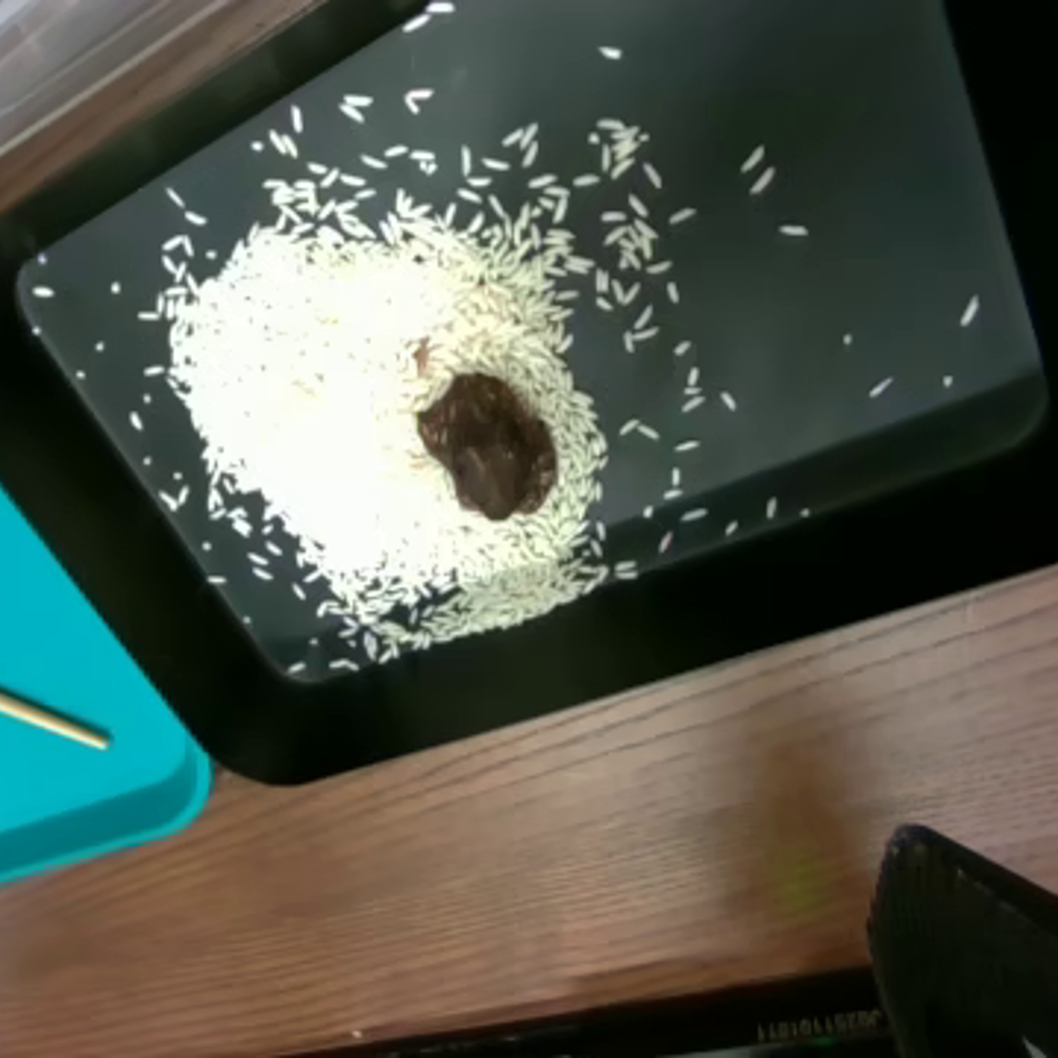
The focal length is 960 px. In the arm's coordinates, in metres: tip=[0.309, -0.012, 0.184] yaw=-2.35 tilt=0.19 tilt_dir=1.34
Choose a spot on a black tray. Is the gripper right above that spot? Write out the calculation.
Black tray: at (971, 486)
Spot straight below the gripper: (530, 310)
Offset right in the picture ≈ 0.120 m
Offset up in the picture ≈ -0.039 m
Picture right, in the arm's axes = (cos(yaw), sin(yaw)) = (cos(-2.35), sin(-2.35)) = (-0.703, -0.711)
Picture up, in the arm's axes = (-sin(yaw), cos(yaw)) = (0.711, -0.703)
Move = offset right · picture right + offset up · picture up = 0.120 · (-0.703, -0.711) + (-0.039) · (0.711, -0.703) = (-0.112, -0.058) m
Goal = tip + move = (0.309, -0.012) + (-0.112, -0.058) = (0.197, -0.070) m
Length of the move = √((-0.112)² + (-0.058)²) = 0.126 m
Lined up (within 0.02 m)? 0.126 ≥ 0.02, so no
